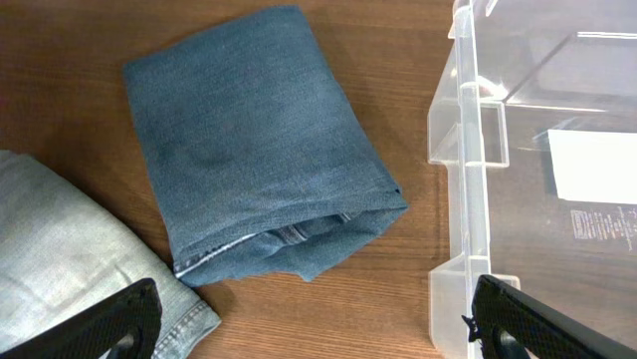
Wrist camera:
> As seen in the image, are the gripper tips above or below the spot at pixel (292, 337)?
Above.
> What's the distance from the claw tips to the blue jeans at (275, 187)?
~16.6 cm.
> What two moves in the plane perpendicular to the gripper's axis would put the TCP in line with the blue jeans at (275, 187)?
3.5 cm left and 4.6 cm down.
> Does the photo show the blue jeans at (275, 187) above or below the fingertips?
Above.
